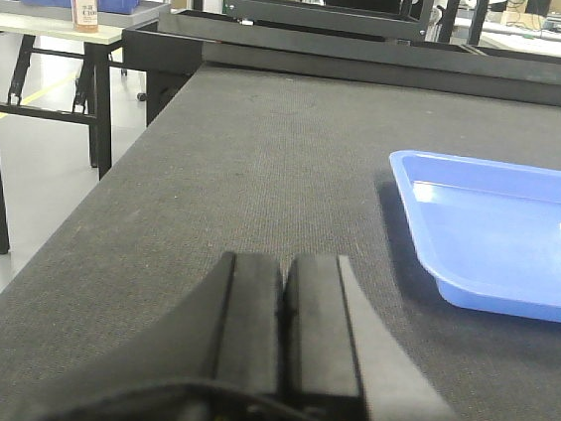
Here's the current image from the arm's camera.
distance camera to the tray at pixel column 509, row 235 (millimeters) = 460
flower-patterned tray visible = no
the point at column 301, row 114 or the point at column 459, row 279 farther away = point at column 301, row 114
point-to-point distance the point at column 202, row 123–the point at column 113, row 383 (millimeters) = 611
